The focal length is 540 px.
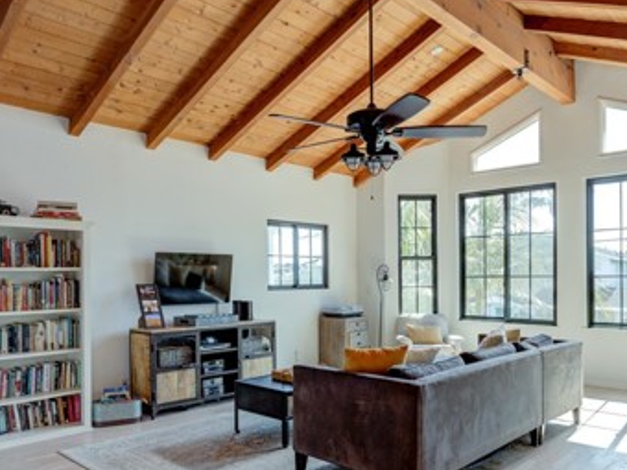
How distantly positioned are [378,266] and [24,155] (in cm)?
456

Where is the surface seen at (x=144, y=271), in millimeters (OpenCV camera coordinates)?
(-1773, 401, 5730)

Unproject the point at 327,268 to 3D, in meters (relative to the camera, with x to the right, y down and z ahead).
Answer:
(0.20, 0.48, 7.64)

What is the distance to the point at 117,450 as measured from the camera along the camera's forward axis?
4144 mm

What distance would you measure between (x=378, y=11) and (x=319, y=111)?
1.62 meters

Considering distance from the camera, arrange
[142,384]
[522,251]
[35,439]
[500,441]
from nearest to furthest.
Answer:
[500,441], [35,439], [142,384], [522,251]

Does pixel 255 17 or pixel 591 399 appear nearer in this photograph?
pixel 255 17

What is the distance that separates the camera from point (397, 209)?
7.75 metres

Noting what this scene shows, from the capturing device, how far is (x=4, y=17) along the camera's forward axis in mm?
3780

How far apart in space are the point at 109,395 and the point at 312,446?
2.47m

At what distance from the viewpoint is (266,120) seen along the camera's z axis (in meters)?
6.22

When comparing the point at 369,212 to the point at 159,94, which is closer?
the point at 159,94

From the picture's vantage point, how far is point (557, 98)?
6493 millimetres

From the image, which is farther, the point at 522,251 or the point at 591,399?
the point at 522,251

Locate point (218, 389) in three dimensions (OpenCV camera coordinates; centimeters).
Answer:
(-101, 167, 570)

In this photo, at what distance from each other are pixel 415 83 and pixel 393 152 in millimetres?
2706

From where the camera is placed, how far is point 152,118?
568 centimetres

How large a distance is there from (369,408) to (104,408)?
2888mm

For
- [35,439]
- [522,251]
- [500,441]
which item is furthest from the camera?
[522,251]

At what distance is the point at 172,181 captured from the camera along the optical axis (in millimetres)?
6055

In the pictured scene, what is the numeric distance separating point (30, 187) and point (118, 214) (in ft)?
2.82

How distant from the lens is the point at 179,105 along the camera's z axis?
5.35m

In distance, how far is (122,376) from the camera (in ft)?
17.9
